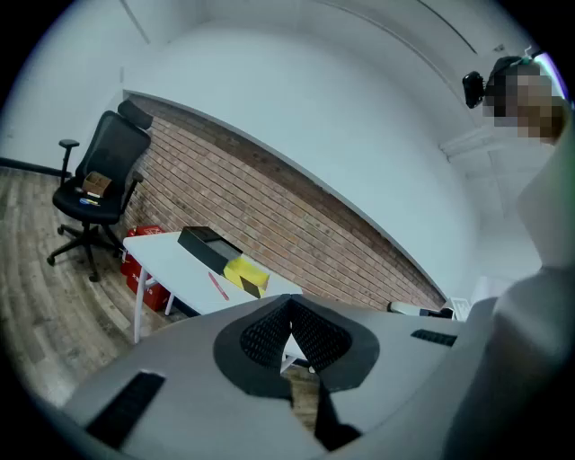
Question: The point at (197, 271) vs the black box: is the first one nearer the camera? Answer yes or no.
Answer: yes

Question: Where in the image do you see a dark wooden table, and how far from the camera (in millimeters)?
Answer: I can't answer that: there isn't a dark wooden table in the photo.

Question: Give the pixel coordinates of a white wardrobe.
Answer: I'd need a view that shows the white wardrobe, and this one doesn't.

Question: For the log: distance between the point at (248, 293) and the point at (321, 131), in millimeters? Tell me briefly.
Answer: Around 1001 mm.

